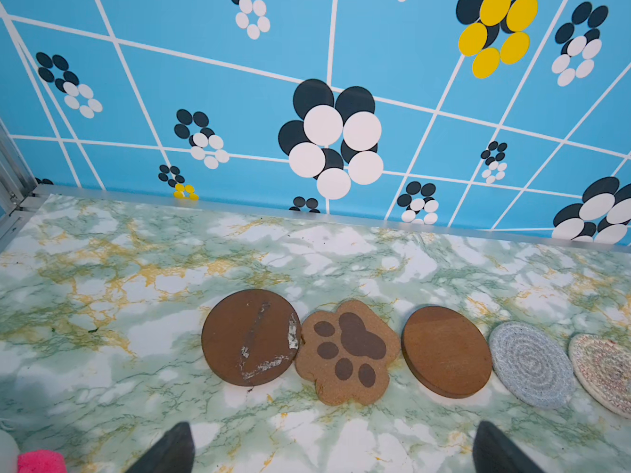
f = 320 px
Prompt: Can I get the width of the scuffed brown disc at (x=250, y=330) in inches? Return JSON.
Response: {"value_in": 4.3}

